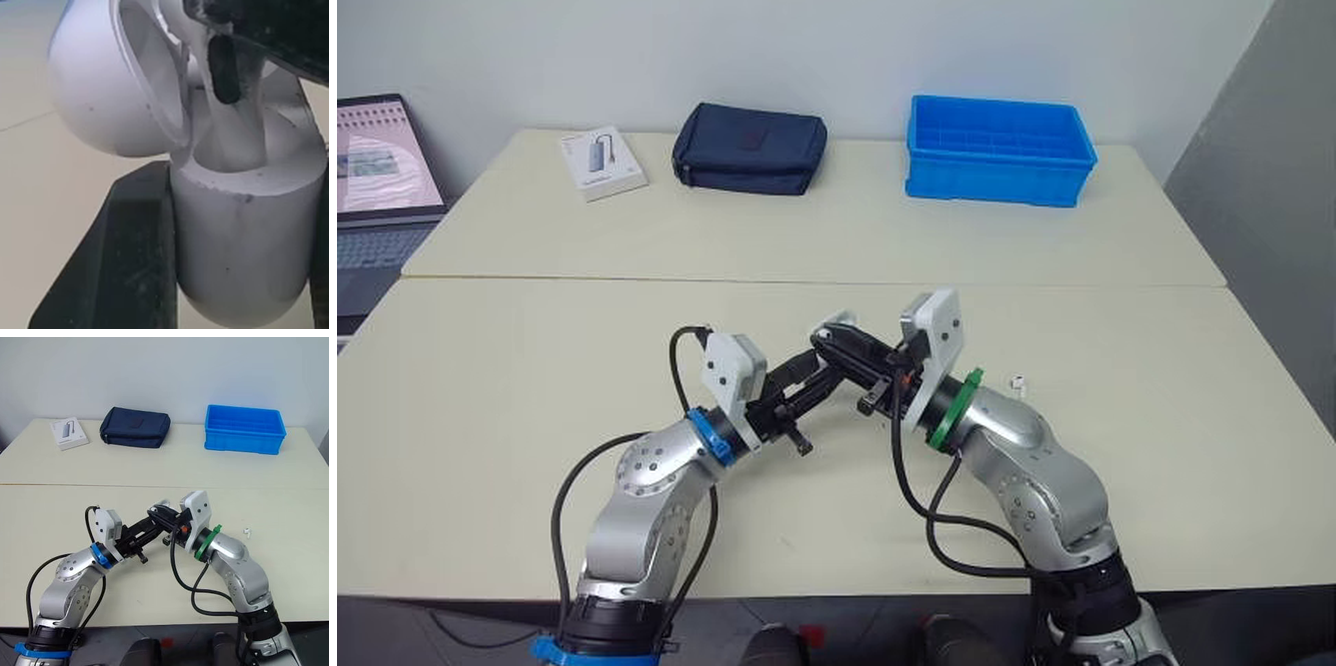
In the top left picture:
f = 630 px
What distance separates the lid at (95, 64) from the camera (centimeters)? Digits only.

6.7

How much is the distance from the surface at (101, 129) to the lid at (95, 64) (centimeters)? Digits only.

0.8

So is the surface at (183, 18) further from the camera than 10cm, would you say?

no

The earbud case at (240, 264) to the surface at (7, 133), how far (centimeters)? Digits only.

29.0

